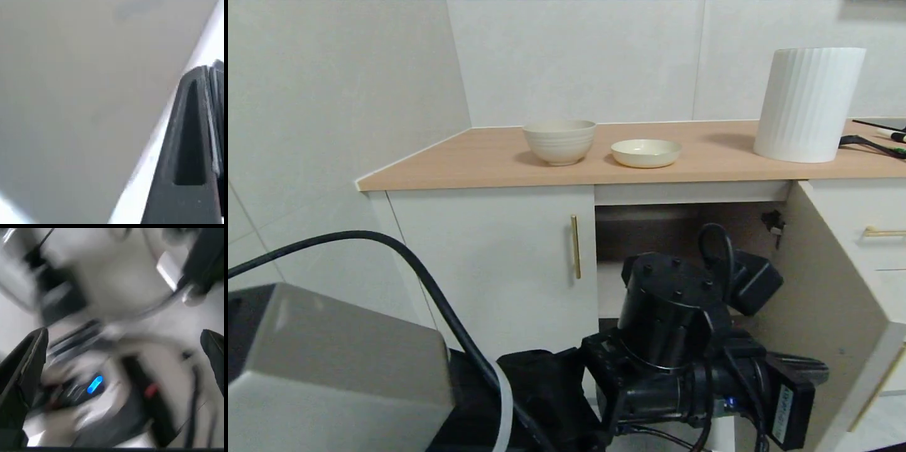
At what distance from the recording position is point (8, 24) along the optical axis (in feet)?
1.394

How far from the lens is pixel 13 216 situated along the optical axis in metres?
0.774

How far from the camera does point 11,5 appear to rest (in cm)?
40.2

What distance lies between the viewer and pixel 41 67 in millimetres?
452

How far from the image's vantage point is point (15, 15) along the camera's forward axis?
1.345 feet

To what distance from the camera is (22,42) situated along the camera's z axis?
1.430 feet
